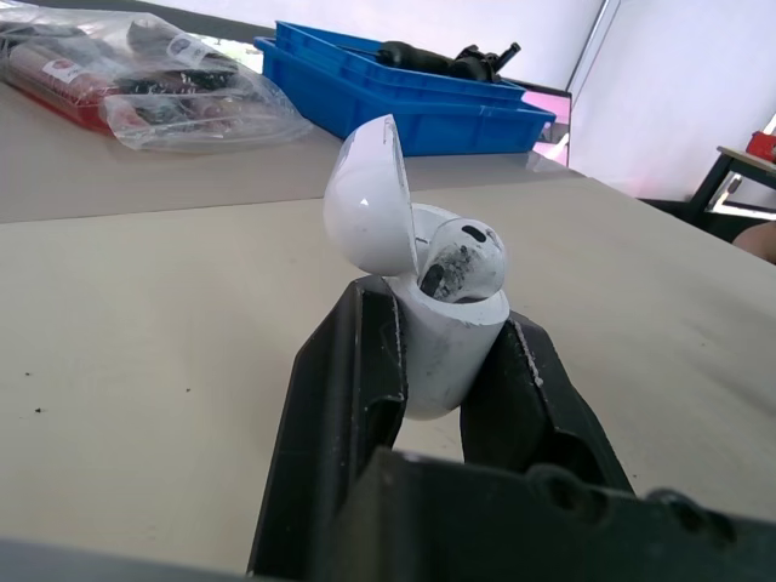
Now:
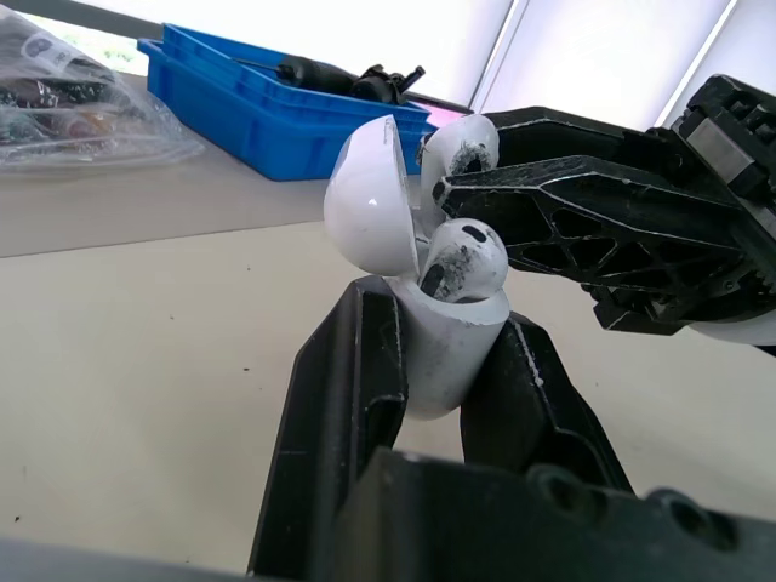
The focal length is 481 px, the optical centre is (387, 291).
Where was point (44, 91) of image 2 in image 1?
[186, 80]
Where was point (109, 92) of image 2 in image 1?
[236, 79]
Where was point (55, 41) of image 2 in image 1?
[192, 40]
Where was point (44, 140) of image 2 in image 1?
[186, 119]
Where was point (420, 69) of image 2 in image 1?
[515, 46]
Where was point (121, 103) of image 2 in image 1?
[246, 88]
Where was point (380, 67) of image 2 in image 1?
[475, 47]
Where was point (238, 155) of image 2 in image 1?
[342, 134]
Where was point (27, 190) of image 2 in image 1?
[174, 162]
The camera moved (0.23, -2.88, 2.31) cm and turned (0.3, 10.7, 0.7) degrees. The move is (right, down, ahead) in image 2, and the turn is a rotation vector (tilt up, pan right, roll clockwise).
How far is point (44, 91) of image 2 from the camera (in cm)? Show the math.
In image 1: (186, 80)
Lens distortion: small
Corrected for the turn = (186, 80) rotated by (-0.3, -10.7, -0.7) degrees = (68, 64)
Shift in y = 64 − 91 = -27 px
Pixels from centre = 64 − 291 = -227 px
Depth = (focal length × move down − pixels from centre × move ahead) ÷ shift = (481 × (-2.88) − (-227) × 2.31) ÷ (-27) = (-1385.28 − (-524.37)) ÷ (-27) = -860.91 ÷ (-27) = 31.9 cm
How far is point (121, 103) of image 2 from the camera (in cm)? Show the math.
In image 1: (246, 88)
Lens distortion: small
Corrected for the turn = (246, 88) rotated by (-0.3, -10.7, -0.7) degrees = (139, 78)
Shift in y = 78 − 103 = -25 px
Pixels from centre = 78 − 291 = -213 px
Depth = (focal length × move down − pixels from centre × move ahead) ÷ shift = (481 × (-2.88) − (-213) × 2.31) ÷ (-25) = (-1385.28 − (-492.03)) ÷ (-25) = -893.25 ÷ (-25) = 35.7 cm
